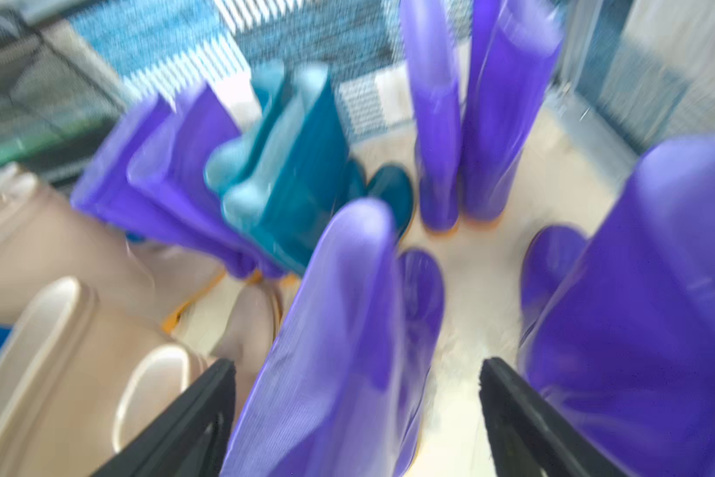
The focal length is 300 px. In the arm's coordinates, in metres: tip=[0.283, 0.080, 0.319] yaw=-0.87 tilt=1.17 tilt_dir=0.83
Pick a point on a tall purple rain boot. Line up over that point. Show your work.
Tall purple rain boot: at (650, 353)
Where the gripper would land: (441, 444)
Error right in the image: about 0.120 m
Error up in the image: about 0.021 m
Image right, in the arm's axes = (cos(yaw), sin(yaw)) = (cos(-0.87), sin(-0.87)) = (0.645, -0.764)
Image up, in the arm's axes = (-sin(yaw), cos(yaw)) = (0.764, 0.645)
Move = error right * image right + error up * image up = 0.120 * (0.645, -0.764) + 0.021 * (0.764, 0.645) = (0.093, -0.078) m
New position = tip + move = (0.283, 0.080) + (0.093, -0.078) = (0.376, 0.002) m
Distance to move = sqrt(0.093^2 + (-0.078)^2) = 0.121 m
Lined up to begin with (within 0.02 m)? 0.121 >= 0.02, so no
